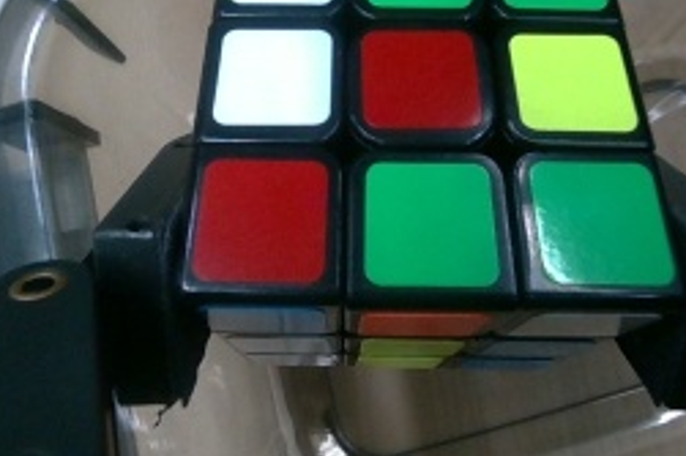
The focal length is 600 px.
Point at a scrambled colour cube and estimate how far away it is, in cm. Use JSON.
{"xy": [424, 110], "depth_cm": 8.0}
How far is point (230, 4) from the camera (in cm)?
8.8
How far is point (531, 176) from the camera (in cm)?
7.5
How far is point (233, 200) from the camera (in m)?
0.074
